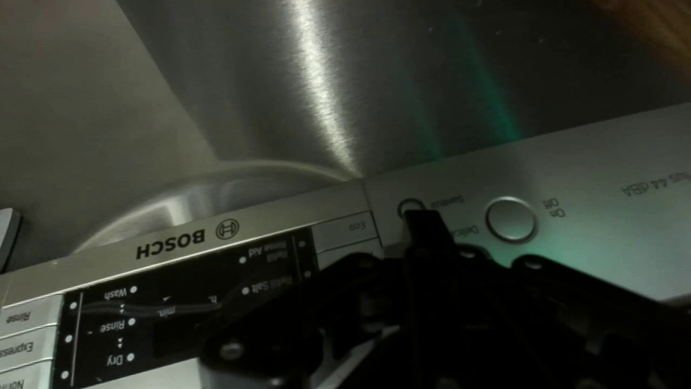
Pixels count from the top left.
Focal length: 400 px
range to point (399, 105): 254 millimeters
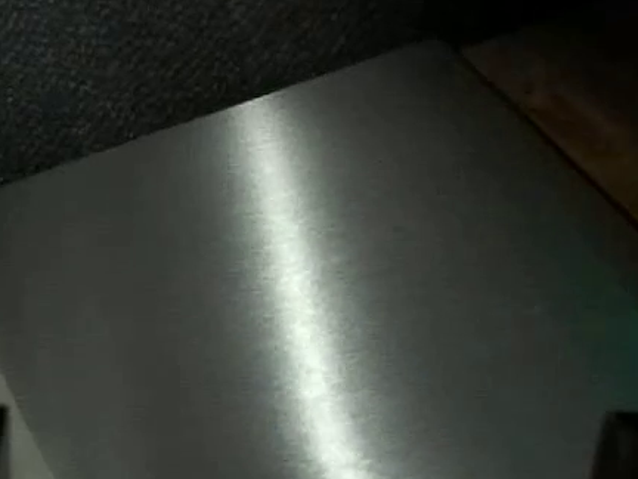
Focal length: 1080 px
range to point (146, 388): 645 millimeters
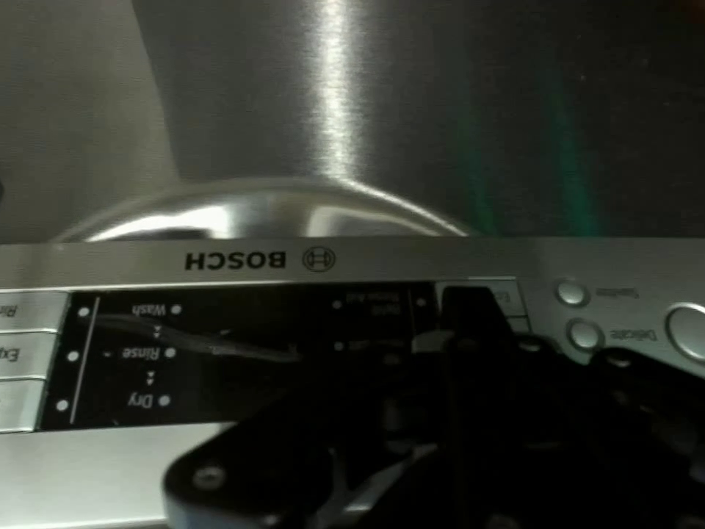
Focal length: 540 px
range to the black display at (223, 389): 163 millimeters
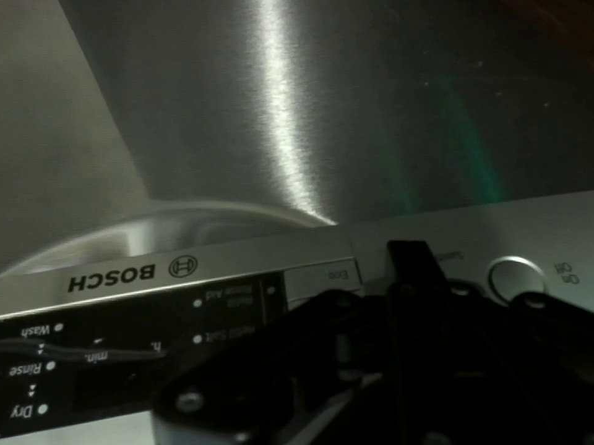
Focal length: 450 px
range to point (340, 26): 402 millimeters
